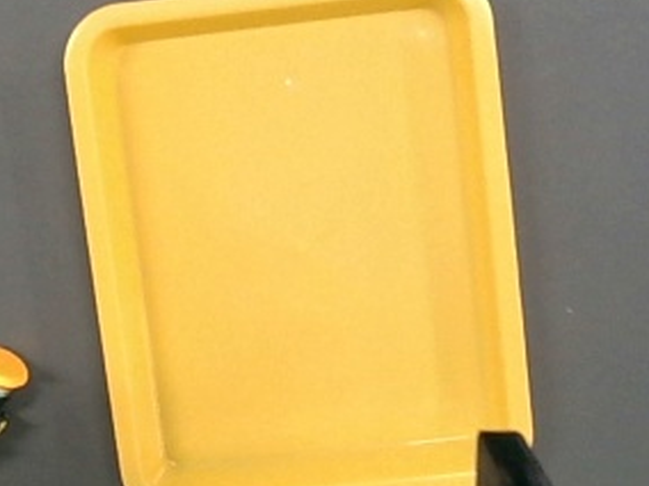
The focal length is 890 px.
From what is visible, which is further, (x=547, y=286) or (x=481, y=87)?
(x=547, y=286)

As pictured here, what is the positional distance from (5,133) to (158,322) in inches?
6.39

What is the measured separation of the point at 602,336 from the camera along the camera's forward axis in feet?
2.00

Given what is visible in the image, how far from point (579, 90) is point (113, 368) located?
350 millimetres

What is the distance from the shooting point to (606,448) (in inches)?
24.53

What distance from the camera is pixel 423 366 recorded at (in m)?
0.60

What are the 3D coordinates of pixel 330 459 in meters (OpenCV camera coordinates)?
(0.003, 0.143, 0.607)

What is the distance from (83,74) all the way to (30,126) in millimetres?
66

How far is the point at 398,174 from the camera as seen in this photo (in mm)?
581

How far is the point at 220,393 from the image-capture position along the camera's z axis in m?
0.60

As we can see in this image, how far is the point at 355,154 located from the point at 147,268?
0.16m

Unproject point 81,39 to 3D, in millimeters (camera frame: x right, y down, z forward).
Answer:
(-150, -125, 526)

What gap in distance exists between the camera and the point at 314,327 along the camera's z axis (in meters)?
0.60

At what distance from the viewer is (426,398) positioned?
0.61 meters

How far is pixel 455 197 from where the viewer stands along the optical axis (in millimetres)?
585

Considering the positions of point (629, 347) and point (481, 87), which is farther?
point (629, 347)

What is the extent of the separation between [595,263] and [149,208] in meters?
0.29

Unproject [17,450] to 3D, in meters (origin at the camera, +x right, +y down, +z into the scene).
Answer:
(-0.212, 0.142, 0.610)

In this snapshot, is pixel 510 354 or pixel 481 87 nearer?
pixel 481 87

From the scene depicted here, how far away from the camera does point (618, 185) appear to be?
591 mm

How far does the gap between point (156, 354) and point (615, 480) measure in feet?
1.05
